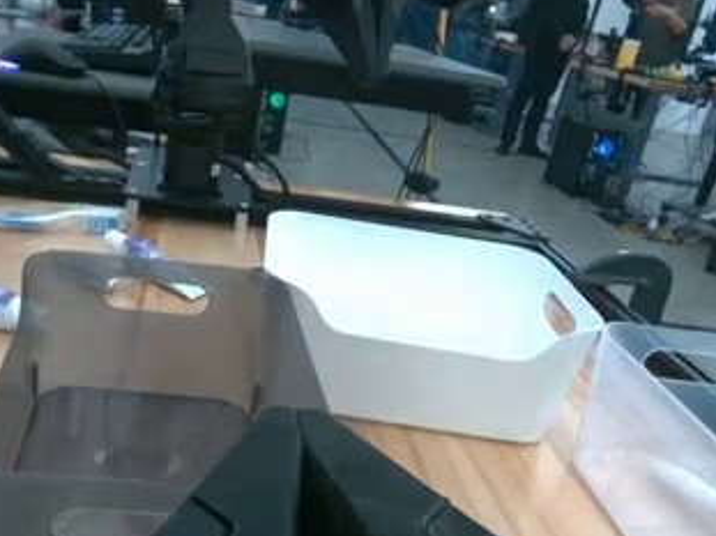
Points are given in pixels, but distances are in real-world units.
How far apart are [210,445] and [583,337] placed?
0.214 m

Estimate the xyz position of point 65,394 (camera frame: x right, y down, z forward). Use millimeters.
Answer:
(-164, 71, 395)

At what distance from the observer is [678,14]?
4280mm

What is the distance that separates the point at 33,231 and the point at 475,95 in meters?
0.715

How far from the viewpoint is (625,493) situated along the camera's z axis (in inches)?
16.57

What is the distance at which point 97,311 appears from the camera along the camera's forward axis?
39.3 cm

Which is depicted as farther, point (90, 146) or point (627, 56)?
point (627, 56)

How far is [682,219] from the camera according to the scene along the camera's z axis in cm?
453.3

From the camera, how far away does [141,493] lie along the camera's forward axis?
0.227 m

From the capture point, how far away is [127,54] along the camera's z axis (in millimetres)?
1076

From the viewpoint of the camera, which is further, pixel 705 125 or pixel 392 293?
pixel 705 125

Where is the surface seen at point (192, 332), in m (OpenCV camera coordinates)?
(-0.095, 0.036, 0.413)

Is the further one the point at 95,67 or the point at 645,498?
the point at 95,67

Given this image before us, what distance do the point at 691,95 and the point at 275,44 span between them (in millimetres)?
3807

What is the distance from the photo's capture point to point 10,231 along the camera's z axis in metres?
0.603

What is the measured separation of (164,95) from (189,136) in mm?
49

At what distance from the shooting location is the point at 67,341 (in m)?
0.392

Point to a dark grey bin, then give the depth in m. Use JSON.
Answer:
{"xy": [118, 396], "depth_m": 0.407}
